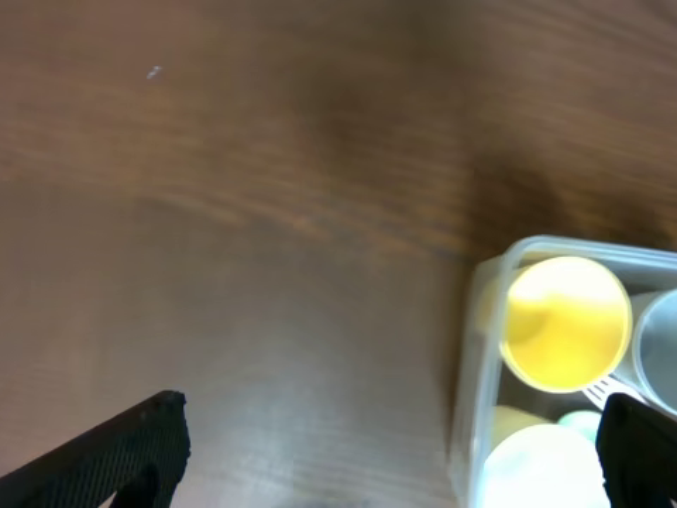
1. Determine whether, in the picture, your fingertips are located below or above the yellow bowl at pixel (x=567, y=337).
In the picture, the fingertips are below the yellow bowl at pixel (x=567, y=337).
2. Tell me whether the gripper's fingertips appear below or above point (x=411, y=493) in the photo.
In the photo, the gripper's fingertips are above point (x=411, y=493).
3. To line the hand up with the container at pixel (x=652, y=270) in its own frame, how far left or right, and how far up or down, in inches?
To line the gripper up with the container at pixel (x=652, y=270) in its own frame, it should move 6.2 in right and 2.2 in down.
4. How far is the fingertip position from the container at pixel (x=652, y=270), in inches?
9.4 in, roughly.
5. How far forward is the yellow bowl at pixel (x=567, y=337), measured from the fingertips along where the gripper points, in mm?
172 mm.
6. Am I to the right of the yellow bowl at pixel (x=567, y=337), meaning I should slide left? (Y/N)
N
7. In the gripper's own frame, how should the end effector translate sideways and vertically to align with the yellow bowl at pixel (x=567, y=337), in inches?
It's 4.6 in right and 4.2 in down in the gripper's frame.
